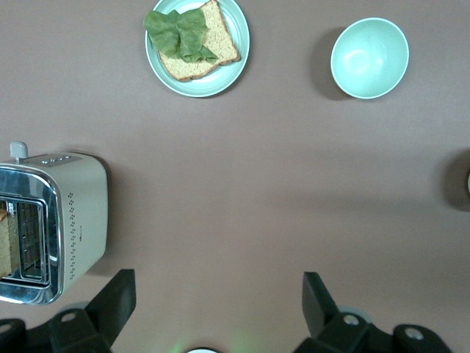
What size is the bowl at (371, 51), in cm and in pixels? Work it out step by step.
Actual size ≈ 13.6 cm
Opposite edges: (369, 18), (369, 98)
Apparent size = 98 − 18 = 80 px
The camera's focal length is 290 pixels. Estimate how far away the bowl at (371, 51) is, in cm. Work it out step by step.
Depth = focal length × actual size ÷ apparent size = 290 × 13.6 ÷ 80 = 49.3 cm
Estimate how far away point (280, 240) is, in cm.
63.9
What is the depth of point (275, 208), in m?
0.624
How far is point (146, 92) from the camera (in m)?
0.584
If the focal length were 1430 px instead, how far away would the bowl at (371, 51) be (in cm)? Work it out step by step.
Depth = focal length × actual size ÷ apparent size = 1430 × 13.6 ÷ 80 = 243.1 cm
